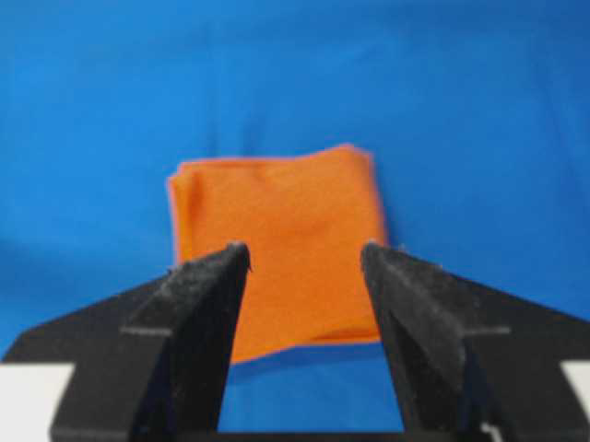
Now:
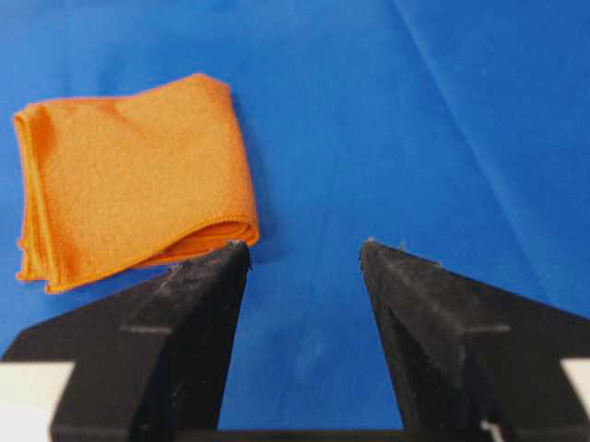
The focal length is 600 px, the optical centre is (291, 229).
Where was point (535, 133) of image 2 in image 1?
out of view
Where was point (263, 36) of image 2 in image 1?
[405, 99]
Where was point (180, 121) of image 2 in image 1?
[323, 198]
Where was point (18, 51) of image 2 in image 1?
[167, 91]
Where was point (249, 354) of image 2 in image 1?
out of view
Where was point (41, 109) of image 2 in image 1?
[195, 173]
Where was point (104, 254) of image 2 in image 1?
[249, 335]
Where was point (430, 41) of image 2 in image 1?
[579, 124]
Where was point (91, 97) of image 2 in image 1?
[236, 153]
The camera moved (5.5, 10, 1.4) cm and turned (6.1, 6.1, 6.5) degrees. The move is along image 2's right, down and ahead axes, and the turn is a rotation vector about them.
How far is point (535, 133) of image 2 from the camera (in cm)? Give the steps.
Match in image 1: out of view, so can't triangulate
Depth ≈ 43.0 cm
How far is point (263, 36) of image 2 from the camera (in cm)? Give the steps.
Match in image 1: (405, 99)
Lens distortion: small
Without the rotation = (405, 99) rotated by (-6.1, -6.1, -6.5) degrees = (327, 158)
Disparity in y = 158 − 36 = 122 px
Pixels from centre = 158 − 229 = -71 px
Depth = (focal length × move down − pixels from centre × move ahead) / disparity = (600 × 10 − (-71) × 1.4) / 122 = (6000 − (-99.4)) / 122 = 6099.4 / 122 = 50.0 cm
